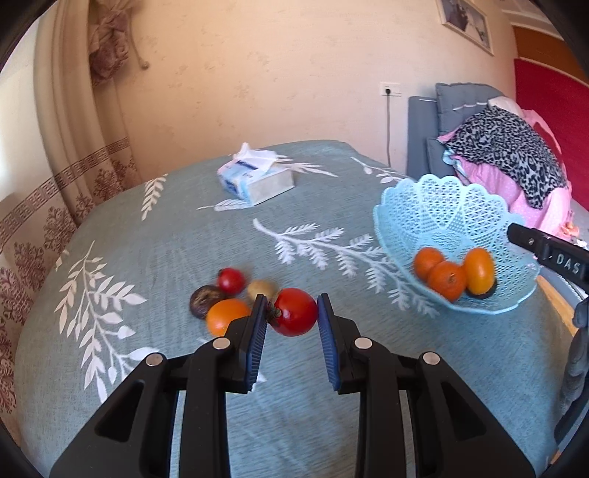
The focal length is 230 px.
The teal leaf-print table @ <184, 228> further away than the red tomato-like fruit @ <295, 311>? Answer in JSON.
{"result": true}
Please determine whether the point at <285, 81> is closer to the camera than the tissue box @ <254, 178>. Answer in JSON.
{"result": false}
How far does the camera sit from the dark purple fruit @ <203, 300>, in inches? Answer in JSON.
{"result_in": 8.1}
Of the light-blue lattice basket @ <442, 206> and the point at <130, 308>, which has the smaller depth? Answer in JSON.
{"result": "point at <130, 308>"}
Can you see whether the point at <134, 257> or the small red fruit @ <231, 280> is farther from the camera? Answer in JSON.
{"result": "point at <134, 257>"}
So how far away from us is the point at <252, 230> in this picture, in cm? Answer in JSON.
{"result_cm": 32.2}
